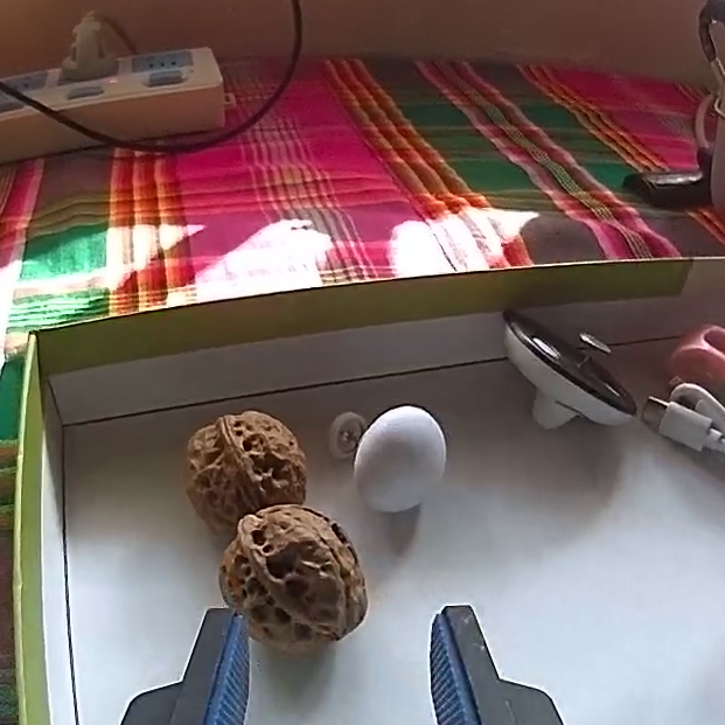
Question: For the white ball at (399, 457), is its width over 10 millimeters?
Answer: yep

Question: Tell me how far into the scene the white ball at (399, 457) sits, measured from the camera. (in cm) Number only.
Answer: 16.7

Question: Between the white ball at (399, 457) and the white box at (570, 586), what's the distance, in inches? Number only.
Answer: 2.1

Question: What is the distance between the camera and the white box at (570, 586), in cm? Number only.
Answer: 16.9

